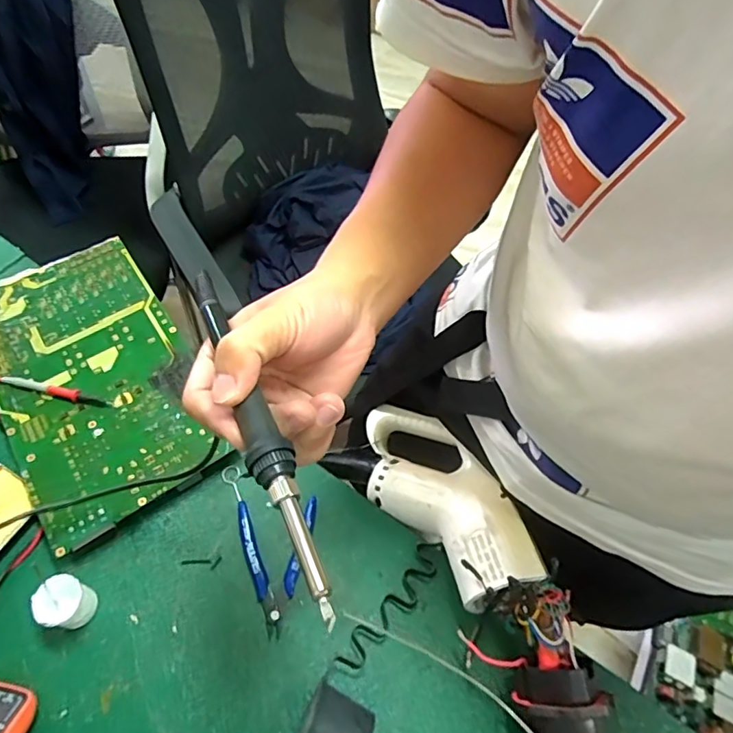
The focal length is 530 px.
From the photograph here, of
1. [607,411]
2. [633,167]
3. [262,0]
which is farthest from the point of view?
[262,0]

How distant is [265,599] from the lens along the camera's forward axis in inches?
20.41

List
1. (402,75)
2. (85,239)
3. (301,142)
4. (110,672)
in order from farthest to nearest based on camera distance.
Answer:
(402,75) > (85,239) > (301,142) > (110,672)

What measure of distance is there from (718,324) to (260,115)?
3.213 feet

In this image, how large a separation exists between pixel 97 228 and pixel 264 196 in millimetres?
550

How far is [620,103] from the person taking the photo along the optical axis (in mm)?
220

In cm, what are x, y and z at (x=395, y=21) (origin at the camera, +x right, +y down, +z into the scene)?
(1.8, -20.7, 29.8)

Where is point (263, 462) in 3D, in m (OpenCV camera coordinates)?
(-0.045, 0.041, 0.233)

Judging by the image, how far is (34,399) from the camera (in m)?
0.56

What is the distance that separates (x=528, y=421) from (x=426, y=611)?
0.820ft

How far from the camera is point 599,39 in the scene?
208 millimetres

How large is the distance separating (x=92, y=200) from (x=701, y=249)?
1369 millimetres

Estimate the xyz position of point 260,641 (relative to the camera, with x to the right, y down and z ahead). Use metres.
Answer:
(-0.097, 0.247, 0.503)

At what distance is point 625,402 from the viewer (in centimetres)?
30.4

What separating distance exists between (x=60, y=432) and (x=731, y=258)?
0.58 metres

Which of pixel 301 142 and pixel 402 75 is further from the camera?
pixel 402 75

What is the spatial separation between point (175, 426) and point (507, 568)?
1.151 feet

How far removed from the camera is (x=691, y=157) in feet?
0.70

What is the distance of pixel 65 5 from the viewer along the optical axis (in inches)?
40.51

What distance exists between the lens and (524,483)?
47.3 centimetres

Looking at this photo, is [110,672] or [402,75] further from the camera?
[402,75]

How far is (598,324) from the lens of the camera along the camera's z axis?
0.993 feet

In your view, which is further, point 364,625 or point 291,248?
point 291,248
